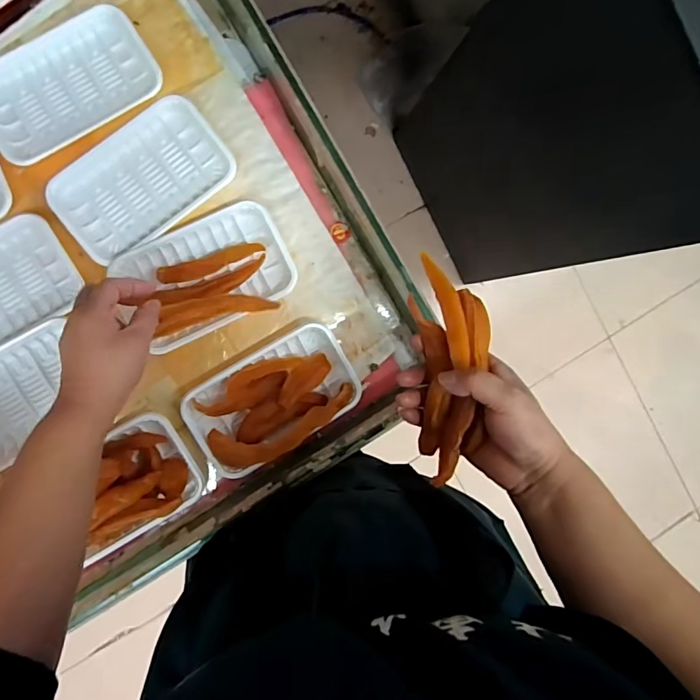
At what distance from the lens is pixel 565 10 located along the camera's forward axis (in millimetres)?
745

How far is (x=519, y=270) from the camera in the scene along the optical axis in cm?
109.6

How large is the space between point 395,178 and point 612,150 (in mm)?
580

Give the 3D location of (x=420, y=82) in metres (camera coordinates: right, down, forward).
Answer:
(0.175, -0.676, 1.154)

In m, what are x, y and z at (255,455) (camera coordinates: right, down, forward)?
(-0.102, 0.110, 0.496)

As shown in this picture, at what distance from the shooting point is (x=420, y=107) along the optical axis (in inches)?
43.08

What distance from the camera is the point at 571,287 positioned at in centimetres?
135.3

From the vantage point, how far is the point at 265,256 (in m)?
0.497

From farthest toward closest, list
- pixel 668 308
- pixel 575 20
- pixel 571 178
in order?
pixel 668 308 → pixel 571 178 → pixel 575 20

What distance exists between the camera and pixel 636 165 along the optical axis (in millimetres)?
728

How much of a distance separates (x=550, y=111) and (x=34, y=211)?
848 millimetres

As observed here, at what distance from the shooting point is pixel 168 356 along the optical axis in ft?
1.613

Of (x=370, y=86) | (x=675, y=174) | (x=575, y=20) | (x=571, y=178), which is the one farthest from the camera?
(x=370, y=86)

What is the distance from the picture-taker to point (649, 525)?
1.494m

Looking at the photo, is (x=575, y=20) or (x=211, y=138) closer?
(x=211, y=138)

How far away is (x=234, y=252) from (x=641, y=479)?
1.513 meters

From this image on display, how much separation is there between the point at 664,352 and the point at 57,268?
5.517ft

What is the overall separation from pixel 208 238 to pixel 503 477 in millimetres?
363

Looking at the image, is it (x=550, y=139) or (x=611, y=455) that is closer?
(x=550, y=139)

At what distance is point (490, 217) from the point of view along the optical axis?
109.0 cm

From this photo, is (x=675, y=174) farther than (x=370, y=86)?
No

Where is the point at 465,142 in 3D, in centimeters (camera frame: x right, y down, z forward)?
(25.9, -47.3, 105.3)

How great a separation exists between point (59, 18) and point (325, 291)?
39.6 centimetres
